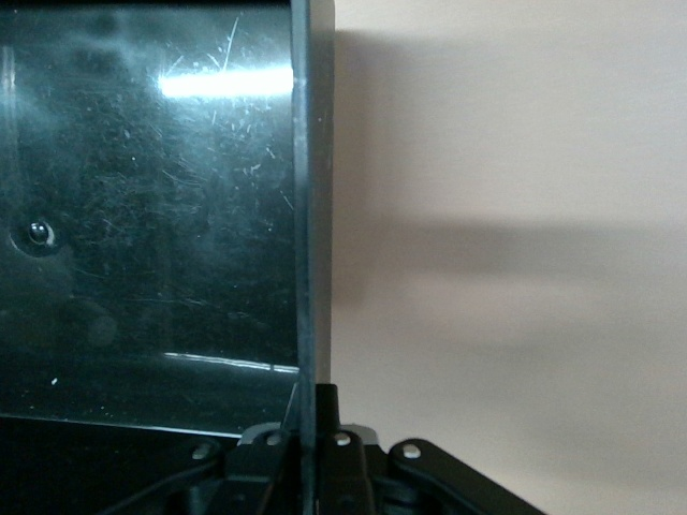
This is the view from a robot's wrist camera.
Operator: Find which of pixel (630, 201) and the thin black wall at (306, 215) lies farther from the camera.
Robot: pixel (630, 201)
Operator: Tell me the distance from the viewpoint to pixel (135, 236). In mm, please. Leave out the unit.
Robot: 201
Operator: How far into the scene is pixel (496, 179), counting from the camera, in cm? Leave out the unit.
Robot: 22
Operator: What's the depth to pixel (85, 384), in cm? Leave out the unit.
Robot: 22
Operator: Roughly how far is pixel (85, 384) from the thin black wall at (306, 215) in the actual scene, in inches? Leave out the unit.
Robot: 8
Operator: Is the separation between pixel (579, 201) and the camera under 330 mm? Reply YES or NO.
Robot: YES
